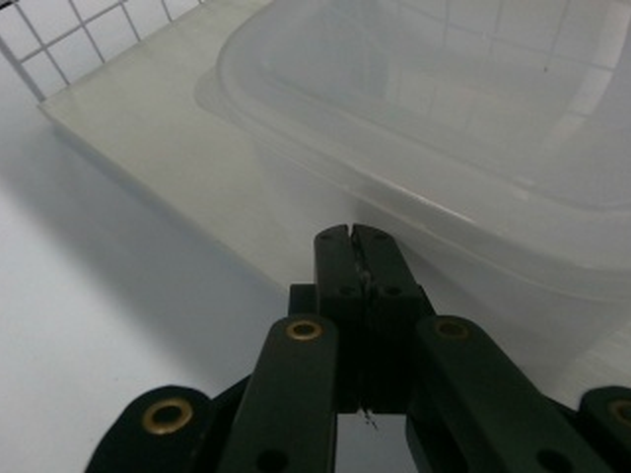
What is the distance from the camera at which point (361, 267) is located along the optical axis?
3.58 inches

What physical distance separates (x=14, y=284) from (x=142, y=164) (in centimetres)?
7.4

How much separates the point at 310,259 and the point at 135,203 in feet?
0.326

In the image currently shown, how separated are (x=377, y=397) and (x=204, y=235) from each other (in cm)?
10.9

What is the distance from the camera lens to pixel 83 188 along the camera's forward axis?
0.208 metres

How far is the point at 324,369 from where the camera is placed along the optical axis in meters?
0.062

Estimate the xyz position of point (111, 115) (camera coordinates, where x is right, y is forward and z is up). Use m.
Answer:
(-0.102, 0.213, 0.061)

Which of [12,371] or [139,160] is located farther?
[139,160]

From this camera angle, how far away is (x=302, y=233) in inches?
6.22

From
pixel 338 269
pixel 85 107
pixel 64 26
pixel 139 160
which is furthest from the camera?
pixel 64 26

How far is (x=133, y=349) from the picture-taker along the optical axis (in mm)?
158

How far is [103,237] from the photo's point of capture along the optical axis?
0.189 m

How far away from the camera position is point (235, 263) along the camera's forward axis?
17.3cm

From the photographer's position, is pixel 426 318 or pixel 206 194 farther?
pixel 206 194

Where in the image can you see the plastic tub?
(507,148)

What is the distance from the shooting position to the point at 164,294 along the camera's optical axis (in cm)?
16.9

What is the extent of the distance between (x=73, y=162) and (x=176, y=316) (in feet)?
0.374

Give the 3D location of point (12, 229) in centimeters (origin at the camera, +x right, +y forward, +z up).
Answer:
(-14.1, 19.8, 0.3)
